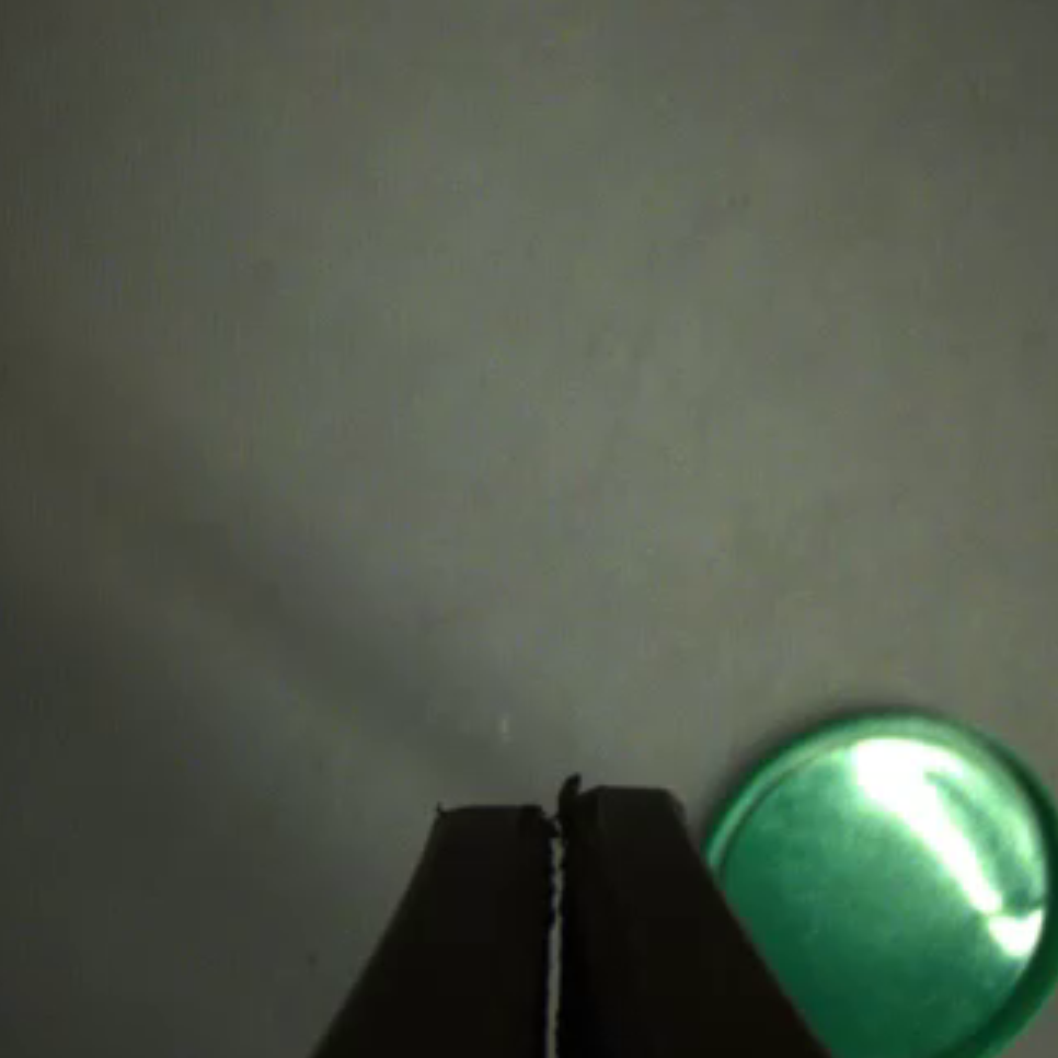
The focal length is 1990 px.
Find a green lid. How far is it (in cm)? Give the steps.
Location: (895, 859)
Endpoints: (809, 737), (1014, 1034)
Span in the image = sqrt((1014 - 809)^2 + (1034 - 737)^2) = 361 px
Physical span ≈ 6.1 cm
Depth = focal length * physical span / span in the image = 1990 * 6.1 / 361 = 33.6 cm
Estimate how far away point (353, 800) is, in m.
0.32
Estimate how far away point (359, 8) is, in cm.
30.5
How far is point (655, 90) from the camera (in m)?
0.31
